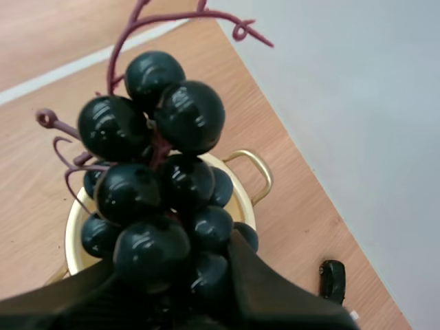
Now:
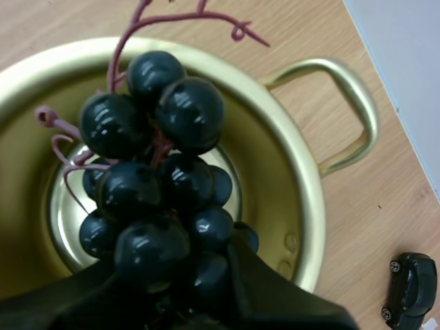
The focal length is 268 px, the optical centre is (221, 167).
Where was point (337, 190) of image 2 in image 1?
[278, 219]
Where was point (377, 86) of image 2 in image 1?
[298, 156]
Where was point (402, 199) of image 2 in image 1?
[322, 225]
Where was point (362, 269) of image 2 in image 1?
[299, 272]
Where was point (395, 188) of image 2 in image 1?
[317, 218]
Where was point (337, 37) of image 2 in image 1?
[271, 129]
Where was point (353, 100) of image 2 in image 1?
[259, 167]
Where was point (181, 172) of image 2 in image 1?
moved
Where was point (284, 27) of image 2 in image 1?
[240, 125]
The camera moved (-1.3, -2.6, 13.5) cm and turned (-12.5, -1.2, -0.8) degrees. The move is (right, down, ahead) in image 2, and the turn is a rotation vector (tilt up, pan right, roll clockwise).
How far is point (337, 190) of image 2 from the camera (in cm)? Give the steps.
Match in image 1: (278, 219)
Lens distortion: small
With the camera's turn undone = (278, 219) rotated by (12.5, 1.2, 0.8) degrees = (282, 161)
Parallax in x = 282 - 337 = -55 px
Pixels from centre = 282 - 221 = 61 px
Depth = (focal length * move right - pixels from centre * move ahead) / parallax = (268 * (-1.3) - 61 * 13.5) / (-55) = (-348.4 - 823.5) / (-55) = -1171.9 / (-55) = 21.3 cm
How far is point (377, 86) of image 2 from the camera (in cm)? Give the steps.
Match in image 1: (298, 156)
Lens distortion: small
With the camera's turn undone = (298, 156) rotated by (12.5, 1.2, 0.8) degrees = (307, 97)
Parallax in x = 307 - 377 = -70 px
Pixels from centre = 307 - 221 = 86 px
Depth = (focal length * move right - pixels from centre * move ahead) / parallax = (268 * (-1.3) - 86 * 13.5) / (-70) = (-348.4 - 1161) / (-70) = -1509.4 / (-70) = 21.6 cm
